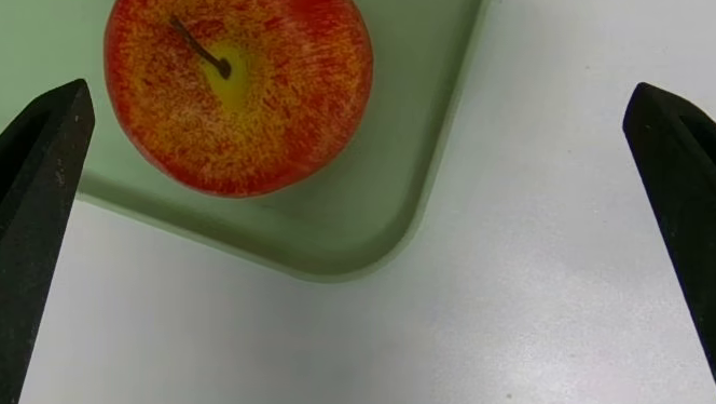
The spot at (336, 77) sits 7 in from the camera.
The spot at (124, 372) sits 11 in from the camera.
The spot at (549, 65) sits 9 in from the camera.
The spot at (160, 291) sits 10 in from the camera.
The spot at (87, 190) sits 10 in from the camera.
